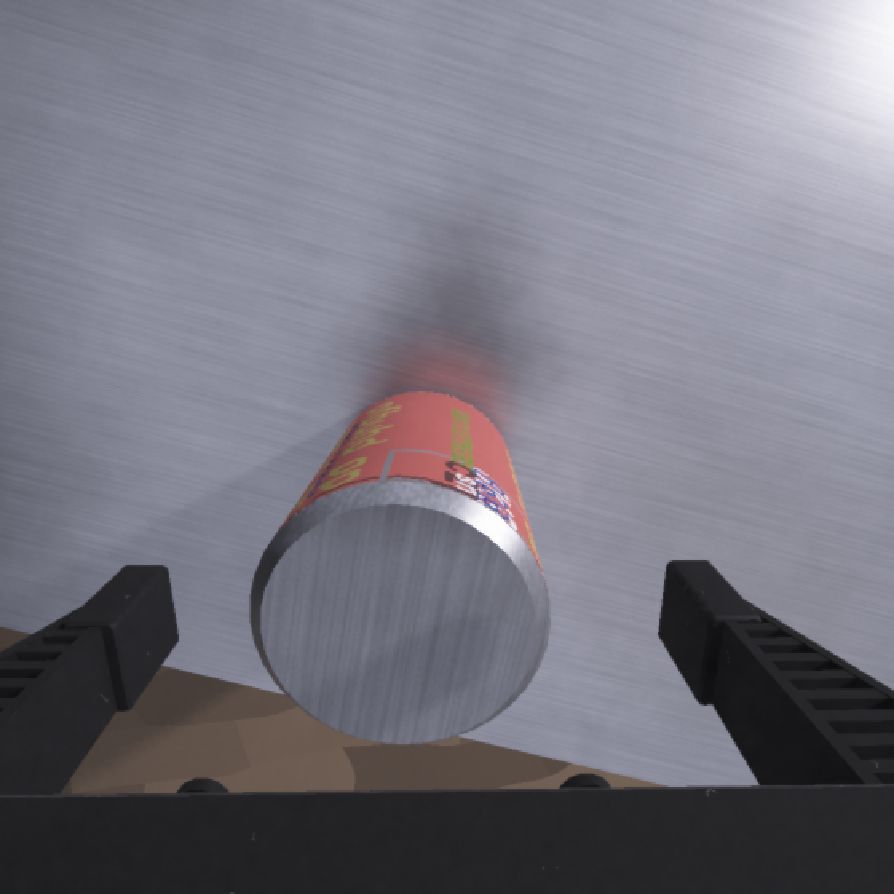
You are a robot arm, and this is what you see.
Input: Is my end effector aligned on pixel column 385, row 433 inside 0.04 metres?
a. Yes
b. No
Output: a
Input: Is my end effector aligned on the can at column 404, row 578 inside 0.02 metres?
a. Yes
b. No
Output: a
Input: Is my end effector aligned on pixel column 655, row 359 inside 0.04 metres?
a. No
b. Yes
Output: a
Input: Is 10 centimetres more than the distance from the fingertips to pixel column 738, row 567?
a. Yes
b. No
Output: b
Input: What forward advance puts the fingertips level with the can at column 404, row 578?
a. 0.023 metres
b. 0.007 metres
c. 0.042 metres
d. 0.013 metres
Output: a
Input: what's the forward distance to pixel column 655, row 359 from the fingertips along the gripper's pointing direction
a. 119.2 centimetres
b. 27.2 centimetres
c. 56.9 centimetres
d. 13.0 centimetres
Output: d
